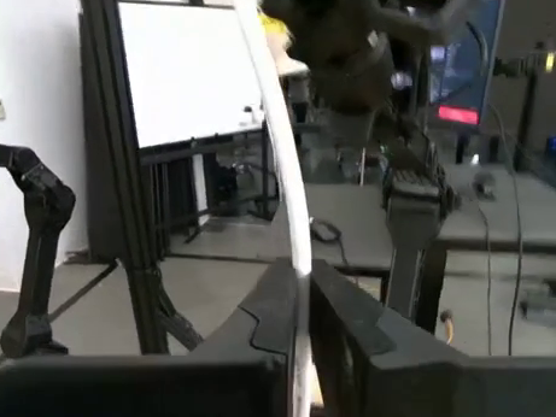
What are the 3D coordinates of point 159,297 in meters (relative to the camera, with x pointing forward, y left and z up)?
(0.563, 0.173, -0.129)

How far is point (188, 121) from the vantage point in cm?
278.8

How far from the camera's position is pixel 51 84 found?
8.565 ft

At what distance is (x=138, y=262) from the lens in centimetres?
53.9

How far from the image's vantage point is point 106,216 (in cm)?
267.6

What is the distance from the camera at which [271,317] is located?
70mm

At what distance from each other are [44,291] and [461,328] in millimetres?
2084

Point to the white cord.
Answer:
(296, 248)

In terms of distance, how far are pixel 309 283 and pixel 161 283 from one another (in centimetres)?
51.5

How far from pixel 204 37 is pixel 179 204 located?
1.234 meters

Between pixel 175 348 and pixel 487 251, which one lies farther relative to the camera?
pixel 487 251

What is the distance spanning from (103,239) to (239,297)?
1.135 metres

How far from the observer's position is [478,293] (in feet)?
7.977

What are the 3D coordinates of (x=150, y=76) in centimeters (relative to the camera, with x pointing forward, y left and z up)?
(252.1, 84.1, 86.7)

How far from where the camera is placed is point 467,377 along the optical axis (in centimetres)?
3.7

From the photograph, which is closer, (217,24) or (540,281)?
(540,281)

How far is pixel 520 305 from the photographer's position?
88.40 inches
